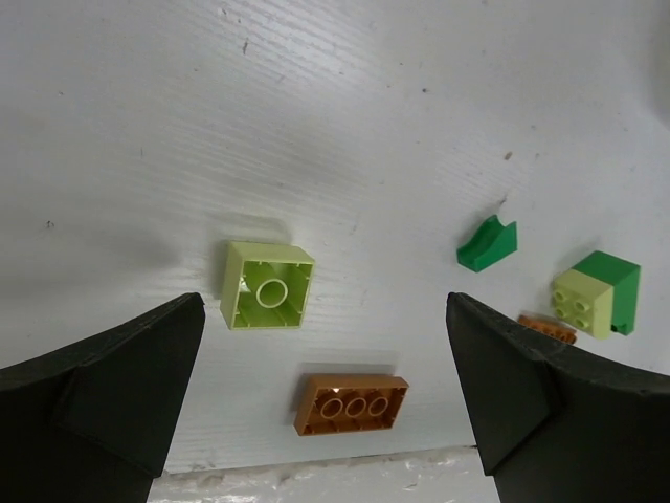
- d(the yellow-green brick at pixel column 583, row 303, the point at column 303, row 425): 202 mm.
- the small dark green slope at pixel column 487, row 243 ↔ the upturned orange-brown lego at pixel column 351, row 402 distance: 117 mm.
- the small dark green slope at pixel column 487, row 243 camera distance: 231 mm.
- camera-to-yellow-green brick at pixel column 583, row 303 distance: 274 mm.
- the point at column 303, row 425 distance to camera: 214 mm.
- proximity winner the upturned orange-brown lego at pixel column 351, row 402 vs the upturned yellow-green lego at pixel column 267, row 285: The upturned yellow-green lego.
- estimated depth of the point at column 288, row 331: 204 mm.
